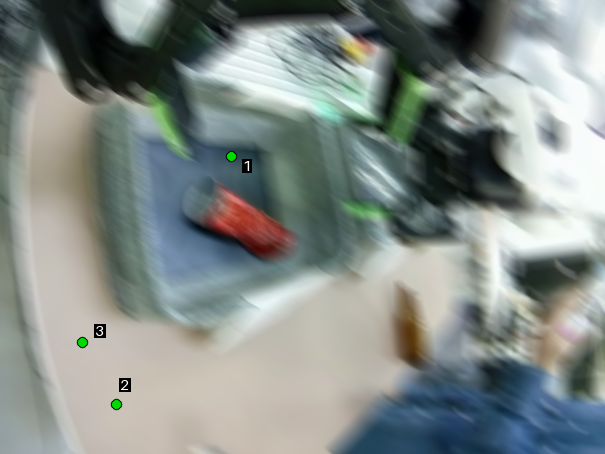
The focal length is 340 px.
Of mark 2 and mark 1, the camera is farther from mark 1.
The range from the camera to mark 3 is 232 mm.
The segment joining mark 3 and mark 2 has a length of 65 mm.
